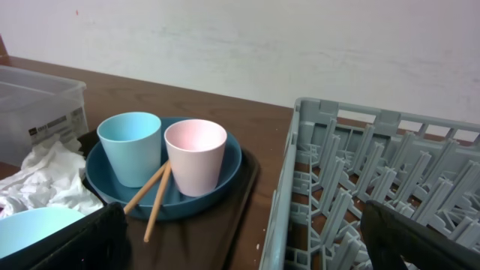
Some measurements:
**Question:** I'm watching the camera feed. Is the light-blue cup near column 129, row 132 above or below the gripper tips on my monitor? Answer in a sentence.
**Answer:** In the image, the light-blue cup near column 129, row 132 is above the gripper tips.

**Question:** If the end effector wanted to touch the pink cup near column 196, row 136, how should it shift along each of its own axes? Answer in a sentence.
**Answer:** The gripper should go 0.057 meters left, 0.067 meters down and 0.225 meters forward.

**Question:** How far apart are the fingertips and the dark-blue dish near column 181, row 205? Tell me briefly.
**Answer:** I'd put it at 0.187 meters.

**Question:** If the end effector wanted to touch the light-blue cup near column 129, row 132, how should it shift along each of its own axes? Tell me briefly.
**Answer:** It's 0.150 meters left, 0.065 meters down and 0.230 meters forward.

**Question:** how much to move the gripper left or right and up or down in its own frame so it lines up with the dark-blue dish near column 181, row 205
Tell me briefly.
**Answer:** Go 0.063 meters left and 0.111 meters down.

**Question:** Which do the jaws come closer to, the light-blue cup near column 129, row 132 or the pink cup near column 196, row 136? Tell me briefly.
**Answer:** It's the pink cup.

